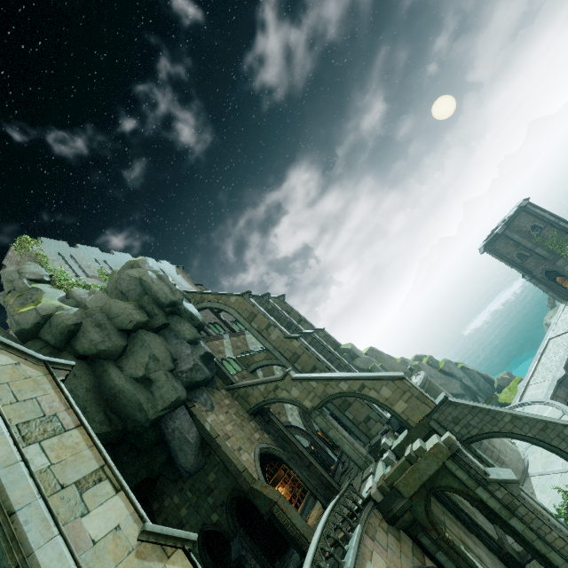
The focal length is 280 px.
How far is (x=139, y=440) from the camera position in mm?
17250

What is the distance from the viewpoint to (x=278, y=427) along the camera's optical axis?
2006 centimetres

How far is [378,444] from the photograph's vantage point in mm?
19172

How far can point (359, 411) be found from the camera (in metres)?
21.9

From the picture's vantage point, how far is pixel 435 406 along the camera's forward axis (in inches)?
643

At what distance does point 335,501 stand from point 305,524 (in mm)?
4353

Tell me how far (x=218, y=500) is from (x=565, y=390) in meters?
26.8

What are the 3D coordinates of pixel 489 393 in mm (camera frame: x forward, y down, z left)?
(30750, 11868, -22246)

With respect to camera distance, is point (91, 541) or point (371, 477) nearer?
point (91, 541)

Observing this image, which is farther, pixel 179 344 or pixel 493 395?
pixel 493 395

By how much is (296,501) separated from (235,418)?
8415 mm

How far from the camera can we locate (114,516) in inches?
261

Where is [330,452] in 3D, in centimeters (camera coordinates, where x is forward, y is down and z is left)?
(2298, 1361, -377)

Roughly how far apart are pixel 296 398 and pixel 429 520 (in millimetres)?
9171

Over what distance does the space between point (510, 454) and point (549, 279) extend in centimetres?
2124

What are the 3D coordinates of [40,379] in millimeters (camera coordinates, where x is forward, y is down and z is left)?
(8219, 2761, 7050)

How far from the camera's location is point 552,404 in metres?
21.0

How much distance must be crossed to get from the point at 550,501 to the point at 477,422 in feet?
20.7

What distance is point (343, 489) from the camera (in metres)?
13.4

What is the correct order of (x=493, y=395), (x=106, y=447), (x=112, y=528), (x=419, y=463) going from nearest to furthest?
1. (x=112, y=528)
2. (x=419, y=463)
3. (x=106, y=447)
4. (x=493, y=395)

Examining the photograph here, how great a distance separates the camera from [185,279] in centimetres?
3856

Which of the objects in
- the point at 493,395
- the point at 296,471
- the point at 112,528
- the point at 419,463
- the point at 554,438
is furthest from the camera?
the point at 493,395

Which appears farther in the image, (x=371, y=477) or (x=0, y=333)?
(x=0, y=333)
